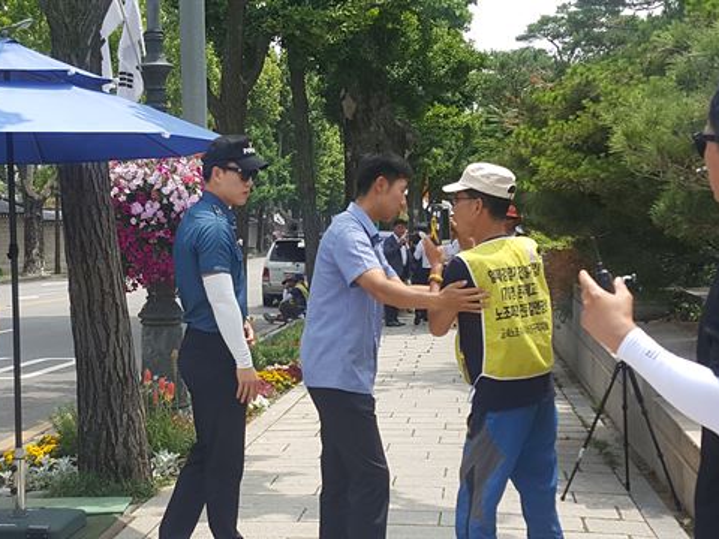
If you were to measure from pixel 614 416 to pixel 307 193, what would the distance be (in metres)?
13.7

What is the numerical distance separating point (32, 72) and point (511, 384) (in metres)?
2.80

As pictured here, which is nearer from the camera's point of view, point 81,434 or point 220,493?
point 220,493

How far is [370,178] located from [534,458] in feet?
4.49

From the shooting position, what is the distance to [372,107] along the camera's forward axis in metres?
23.9

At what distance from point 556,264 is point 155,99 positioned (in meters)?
5.12

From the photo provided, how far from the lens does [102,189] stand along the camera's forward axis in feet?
20.0

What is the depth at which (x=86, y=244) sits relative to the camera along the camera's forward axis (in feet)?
19.8

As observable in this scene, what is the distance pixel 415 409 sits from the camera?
9370mm

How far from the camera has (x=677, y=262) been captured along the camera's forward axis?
32.2 ft

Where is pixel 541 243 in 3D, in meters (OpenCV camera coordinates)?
(2.15, -0.31, 11.71)

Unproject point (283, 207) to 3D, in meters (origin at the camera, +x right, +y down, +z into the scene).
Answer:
(-6.14, -5.04, 79.24)

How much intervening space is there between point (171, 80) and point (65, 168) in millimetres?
33615

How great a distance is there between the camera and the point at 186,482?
461cm

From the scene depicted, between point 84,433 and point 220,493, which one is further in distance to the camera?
point 84,433

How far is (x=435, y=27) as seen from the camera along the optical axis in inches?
1088

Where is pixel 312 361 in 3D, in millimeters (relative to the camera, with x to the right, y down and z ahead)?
(-202, 393, 4175)

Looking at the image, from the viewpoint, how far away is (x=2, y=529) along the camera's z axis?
503 cm

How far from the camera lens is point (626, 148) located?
6782mm

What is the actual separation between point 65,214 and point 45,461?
5.78ft

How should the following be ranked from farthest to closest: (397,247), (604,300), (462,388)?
(397,247) → (462,388) → (604,300)

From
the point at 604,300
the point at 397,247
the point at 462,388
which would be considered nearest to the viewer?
the point at 604,300

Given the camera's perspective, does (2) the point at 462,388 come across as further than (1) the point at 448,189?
Yes
